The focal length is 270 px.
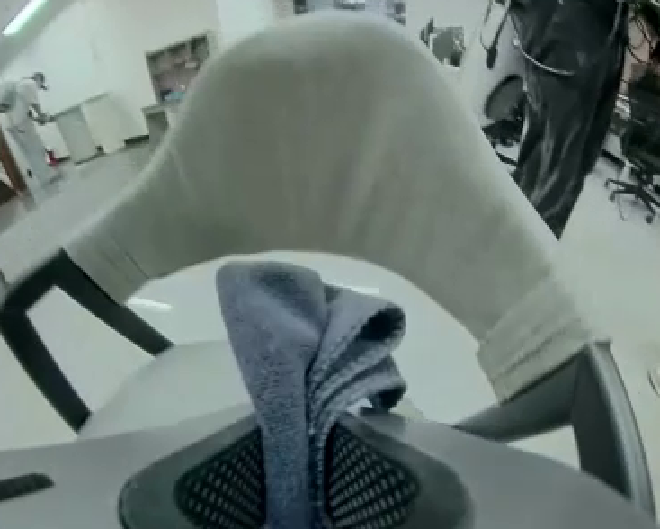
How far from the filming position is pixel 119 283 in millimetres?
286

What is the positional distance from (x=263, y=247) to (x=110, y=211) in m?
0.201

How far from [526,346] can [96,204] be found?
2.977 metres

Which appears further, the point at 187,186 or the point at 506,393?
the point at 187,186

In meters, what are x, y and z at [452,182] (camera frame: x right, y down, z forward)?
(0.104, -0.069, 0.217)

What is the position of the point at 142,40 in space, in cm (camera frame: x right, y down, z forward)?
(-197.6, -249.4, 204.3)

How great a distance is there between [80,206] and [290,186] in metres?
2.649

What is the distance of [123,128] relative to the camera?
8.999ft

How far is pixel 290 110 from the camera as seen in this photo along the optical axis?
0.267 m

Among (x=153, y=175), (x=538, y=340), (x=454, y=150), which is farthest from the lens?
(x=153, y=175)

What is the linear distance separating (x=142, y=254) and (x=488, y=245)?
381 mm

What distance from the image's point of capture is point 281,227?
33.8 cm

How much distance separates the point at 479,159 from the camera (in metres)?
0.200

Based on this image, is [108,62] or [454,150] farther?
[108,62]

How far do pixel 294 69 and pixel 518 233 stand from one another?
258 mm

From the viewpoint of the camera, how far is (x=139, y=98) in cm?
247.2

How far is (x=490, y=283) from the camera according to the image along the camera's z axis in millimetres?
206

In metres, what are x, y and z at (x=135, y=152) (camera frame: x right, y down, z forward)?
(-2.133, -1.277, 2.440)

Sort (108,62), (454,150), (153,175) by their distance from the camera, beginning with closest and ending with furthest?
(454,150)
(153,175)
(108,62)

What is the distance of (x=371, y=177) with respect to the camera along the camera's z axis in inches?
10.60

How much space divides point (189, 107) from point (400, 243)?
11.50 inches

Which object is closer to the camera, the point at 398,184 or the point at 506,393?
the point at 506,393

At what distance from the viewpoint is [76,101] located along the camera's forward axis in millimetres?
2515
